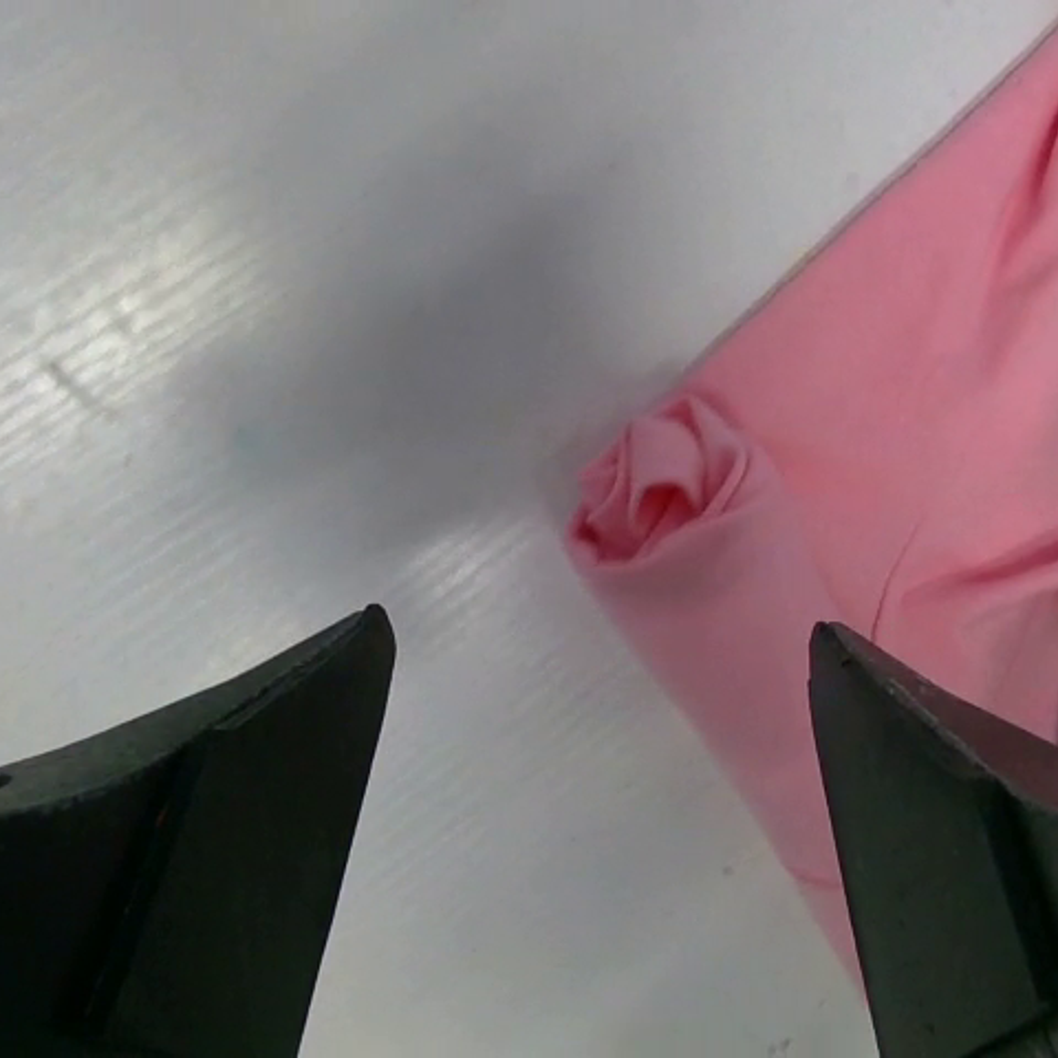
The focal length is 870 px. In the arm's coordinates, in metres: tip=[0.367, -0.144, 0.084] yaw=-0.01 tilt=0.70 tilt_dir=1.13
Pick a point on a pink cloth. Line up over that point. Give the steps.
Pink cloth: pixel (1023, 435)
Where the gripper would land: (512, 534)
Error right in the image ~ 0.155 m
Error up in the image ~ 0.020 m
Image right, in the arm's axes = (cos(yaw), sin(yaw)) = (cos(-0.01), sin(-0.01)) = (1.000, -0.010)
Image up, in the arm's axes = (-sin(yaw), cos(yaw)) = (0.010, 1.000)
Move = error right * image right + error up * image up = 0.155 * (1.000, -0.010) + 0.020 * (0.010, 1.000) = (0.155, 0.018) m
Goal = tip + move = (0.367, -0.144) + (0.155, 0.018) = (0.522, -0.126) m
Length of the move = sqrt(0.155**2 + 0.018**2) = 0.156 m
Lined up to begin with (within 0.02 m)? 0.156 >= 0.02, so no
